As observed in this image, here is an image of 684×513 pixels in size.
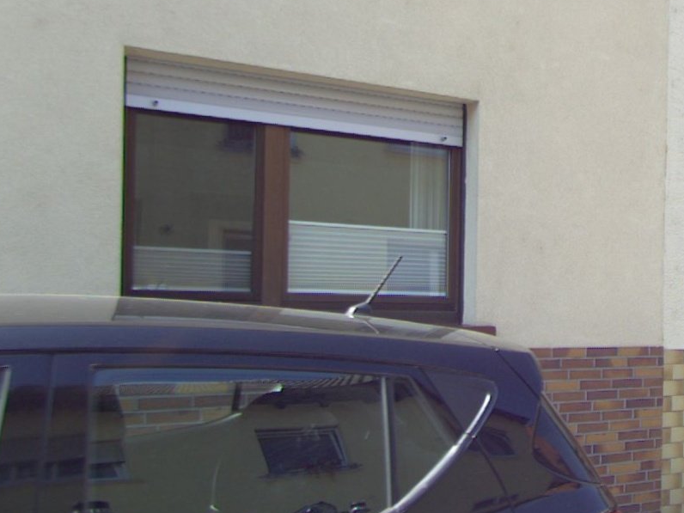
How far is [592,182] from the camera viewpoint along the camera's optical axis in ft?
16.9

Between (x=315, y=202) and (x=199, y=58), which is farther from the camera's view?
(x=315, y=202)

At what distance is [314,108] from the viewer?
4765mm

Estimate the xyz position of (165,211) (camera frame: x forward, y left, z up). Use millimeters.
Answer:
(8262, 1550, 381)

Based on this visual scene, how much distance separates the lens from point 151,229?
8217mm

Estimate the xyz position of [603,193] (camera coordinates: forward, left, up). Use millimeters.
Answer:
(5188, -1642, 390)

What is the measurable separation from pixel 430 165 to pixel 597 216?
111 centimetres

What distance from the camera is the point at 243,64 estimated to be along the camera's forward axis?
4.52m

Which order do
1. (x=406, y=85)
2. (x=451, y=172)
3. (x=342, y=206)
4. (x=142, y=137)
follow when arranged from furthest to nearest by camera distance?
(x=342, y=206) > (x=142, y=137) > (x=451, y=172) > (x=406, y=85)

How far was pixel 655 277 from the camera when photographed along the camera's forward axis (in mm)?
5309

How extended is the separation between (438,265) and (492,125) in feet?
2.81

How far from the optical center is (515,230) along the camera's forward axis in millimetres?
4996

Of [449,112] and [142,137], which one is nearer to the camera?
[449,112]

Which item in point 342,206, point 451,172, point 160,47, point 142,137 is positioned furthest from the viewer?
point 342,206

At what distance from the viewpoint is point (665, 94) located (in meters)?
5.37

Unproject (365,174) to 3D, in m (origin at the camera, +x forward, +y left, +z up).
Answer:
(8.92, -0.27, 0.81)

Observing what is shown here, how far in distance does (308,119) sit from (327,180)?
13.1 feet

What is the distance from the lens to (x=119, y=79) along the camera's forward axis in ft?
14.6

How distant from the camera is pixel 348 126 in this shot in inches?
190

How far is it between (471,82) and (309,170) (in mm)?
3956

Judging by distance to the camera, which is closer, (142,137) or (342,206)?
(142,137)

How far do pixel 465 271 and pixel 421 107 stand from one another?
0.95m

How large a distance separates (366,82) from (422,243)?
0.97 meters
